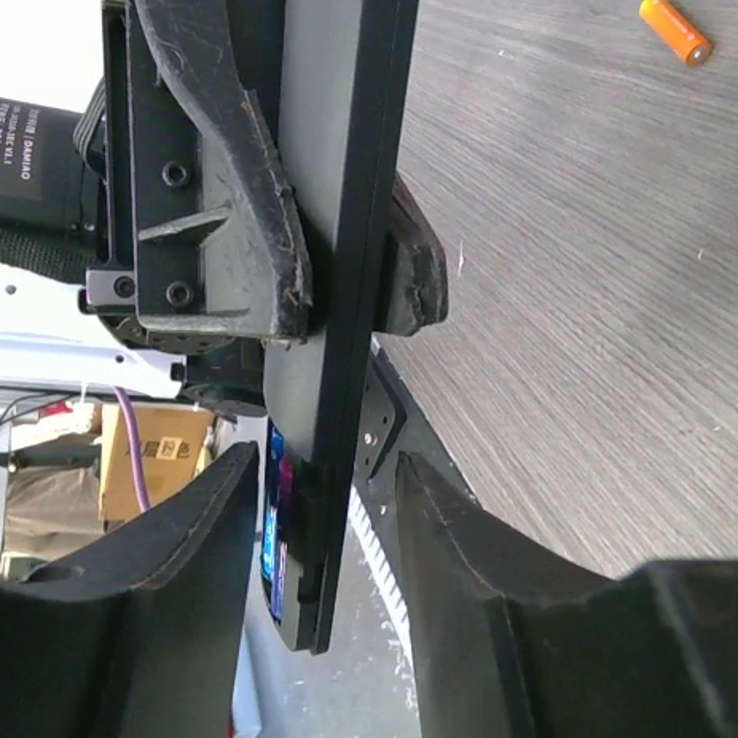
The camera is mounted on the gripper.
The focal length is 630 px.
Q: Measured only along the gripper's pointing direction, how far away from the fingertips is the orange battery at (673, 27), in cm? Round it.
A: 19 centimeters
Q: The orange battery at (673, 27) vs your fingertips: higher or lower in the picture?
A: higher
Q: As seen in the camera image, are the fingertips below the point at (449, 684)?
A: no
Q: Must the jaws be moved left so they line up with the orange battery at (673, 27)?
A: no
